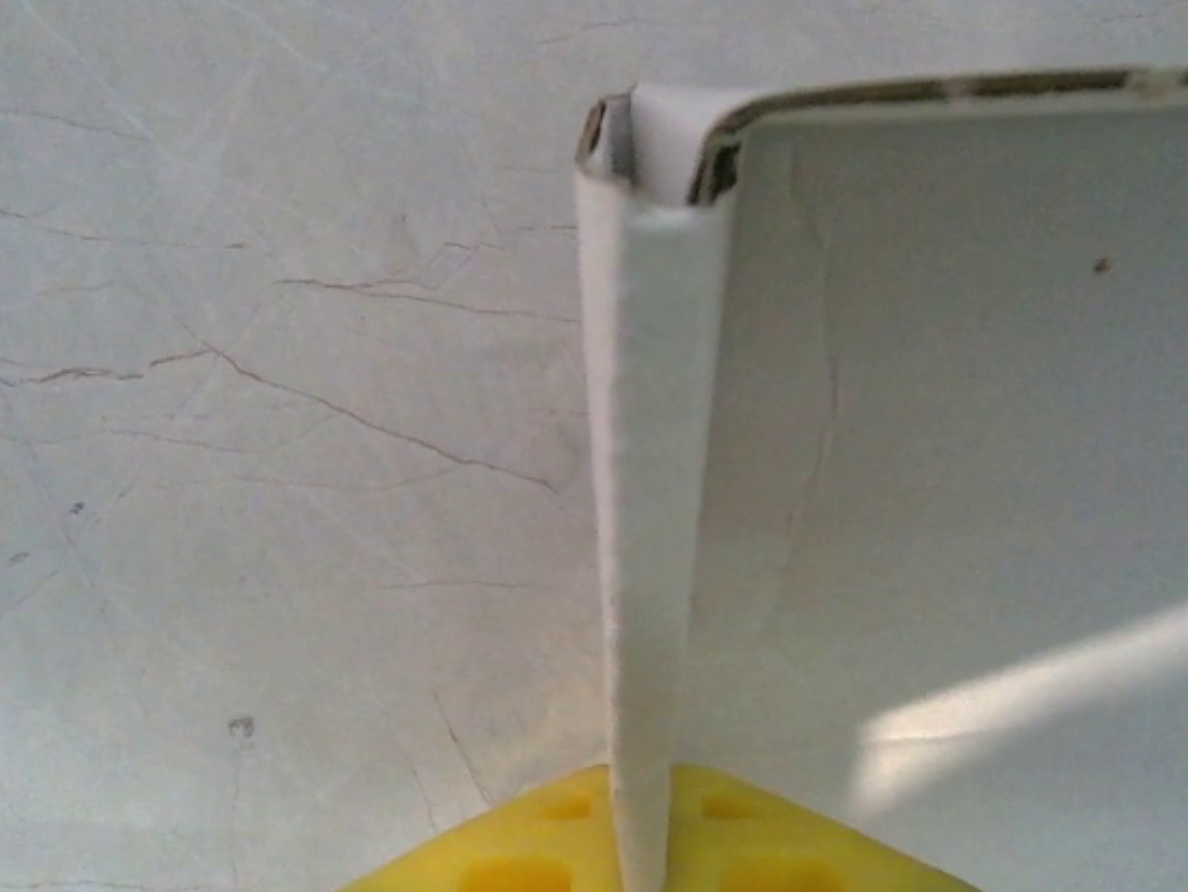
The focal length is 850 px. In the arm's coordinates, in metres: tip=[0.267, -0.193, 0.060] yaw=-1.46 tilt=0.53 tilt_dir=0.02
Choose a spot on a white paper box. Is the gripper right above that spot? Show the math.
White paper box: at (1005, 519)
Where the gripper would land: (629, 734)
Gap right in the picture ≈ 0.059 m
Gap up in the picture ≈ 0.034 m
Picture right, in the arm's axes = (cos(yaw), sin(yaw)) = (cos(-1.46), sin(-1.46)) = (0.111, -0.994)
Picture up, in the arm's axes = (-sin(yaw), cos(yaw)) = (0.994, 0.111)
Move = gap right × picture right + gap up × picture up = 0.059 × (0.111, -0.994) + 0.034 × (0.994, 0.111) = (0.040, -0.055) m
New position = tip + move = (0.267, -0.193) + (0.040, -0.055) = (0.307, -0.248) m
Distance to move = √(0.040² + (-0.055)²) = 0.068 m
Lined up (within 0.02 m)? 0.068 ≥ 0.02, so no
